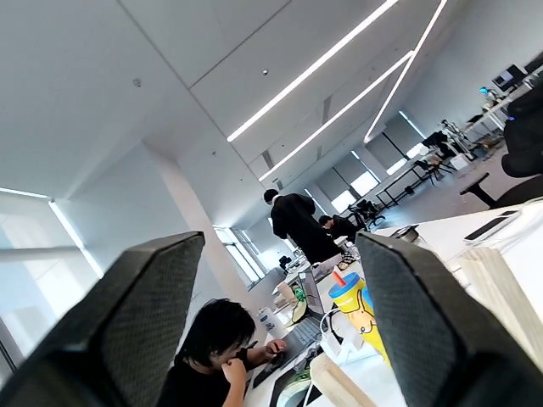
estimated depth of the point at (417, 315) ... 62 mm
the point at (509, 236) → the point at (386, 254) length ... 722 mm
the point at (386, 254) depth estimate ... 76 mm
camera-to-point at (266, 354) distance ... 950 mm
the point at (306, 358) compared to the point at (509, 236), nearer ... The point at (509, 236)
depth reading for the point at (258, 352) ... 958 mm
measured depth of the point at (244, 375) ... 872 mm
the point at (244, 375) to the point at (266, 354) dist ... 110 mm
